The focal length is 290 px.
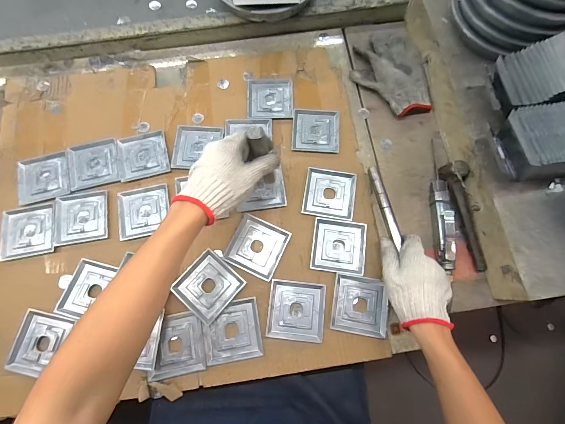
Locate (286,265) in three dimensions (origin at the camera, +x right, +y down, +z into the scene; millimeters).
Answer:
(6, 90, 484)

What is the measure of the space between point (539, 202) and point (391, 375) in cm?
88.2

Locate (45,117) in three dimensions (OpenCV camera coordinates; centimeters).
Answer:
(-46.7, -18.6, 56.5)

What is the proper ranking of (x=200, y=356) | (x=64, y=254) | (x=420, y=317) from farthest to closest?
(x=64, y=254), (x=200, y=356), (x=420, y=317)

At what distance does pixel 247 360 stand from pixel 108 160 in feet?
1.434

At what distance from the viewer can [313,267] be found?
482 mm

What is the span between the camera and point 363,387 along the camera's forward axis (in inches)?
19.60

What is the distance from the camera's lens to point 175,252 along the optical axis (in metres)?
0.335

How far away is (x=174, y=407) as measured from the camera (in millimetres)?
458

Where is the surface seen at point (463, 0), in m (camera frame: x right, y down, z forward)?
(0.321, -0.375, 0.508)

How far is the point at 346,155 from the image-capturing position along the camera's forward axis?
0.539 m

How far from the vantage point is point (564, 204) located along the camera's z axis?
0.452m

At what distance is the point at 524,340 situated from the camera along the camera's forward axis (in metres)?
1.144

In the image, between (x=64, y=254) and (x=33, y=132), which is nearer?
(x=64, y=254)

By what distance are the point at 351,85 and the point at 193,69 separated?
1.082ft

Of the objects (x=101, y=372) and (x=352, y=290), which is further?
(x=352, y=290)

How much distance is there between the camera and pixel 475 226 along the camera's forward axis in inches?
19.47

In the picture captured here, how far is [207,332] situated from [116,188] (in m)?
0.305

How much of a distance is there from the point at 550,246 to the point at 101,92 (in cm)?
83.0

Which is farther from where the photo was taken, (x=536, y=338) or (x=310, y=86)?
(x=536, y=338)

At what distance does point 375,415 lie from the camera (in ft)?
3.459

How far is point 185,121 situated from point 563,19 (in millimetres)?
633

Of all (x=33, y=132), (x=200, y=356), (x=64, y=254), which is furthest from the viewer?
(x=33, y=132)
